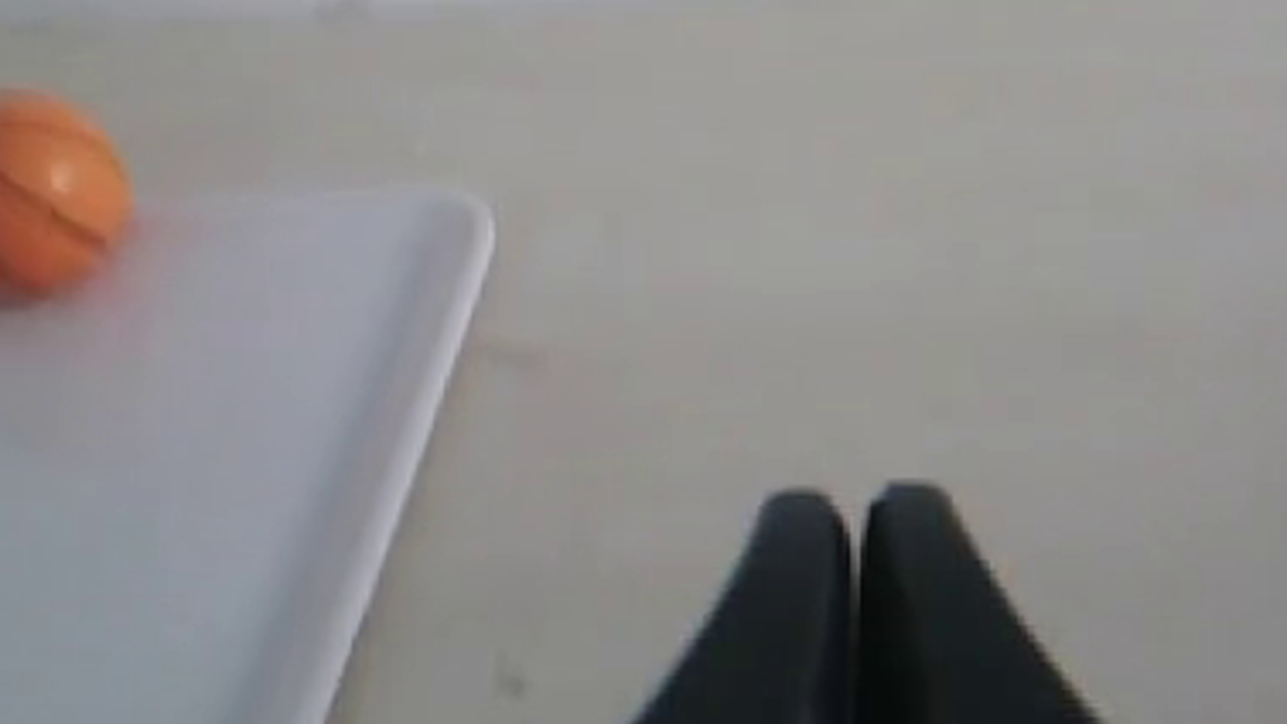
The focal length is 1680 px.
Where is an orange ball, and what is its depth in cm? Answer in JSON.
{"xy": [18, 182], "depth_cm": 49.5}
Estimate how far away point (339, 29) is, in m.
0.691
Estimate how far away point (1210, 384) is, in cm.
45.3
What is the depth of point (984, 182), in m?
0.551
